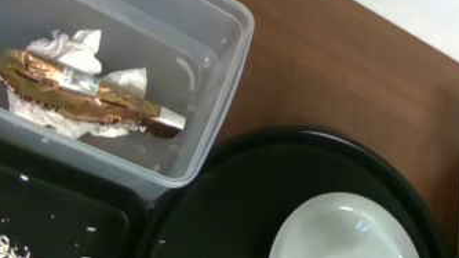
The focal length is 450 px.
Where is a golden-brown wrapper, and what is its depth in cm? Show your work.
Position in the image: (69, 91)
Opposite edges: (68, 116), (84, 73)
Apparent size = √((84 − 68)² + (116 − 73)²) = 46 px
True size ≈ 3.8 cm
Depth = focal length × true size ÷ apparent size = 450 × 3.8 ÷ 46 = 37.2 cm
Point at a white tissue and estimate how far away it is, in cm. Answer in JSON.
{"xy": [72, 51], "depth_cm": 38.1}
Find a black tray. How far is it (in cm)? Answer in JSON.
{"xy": [47, 206], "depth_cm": 37.4}
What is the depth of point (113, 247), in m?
0.39
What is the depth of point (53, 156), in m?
0.37
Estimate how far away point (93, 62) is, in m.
0.39
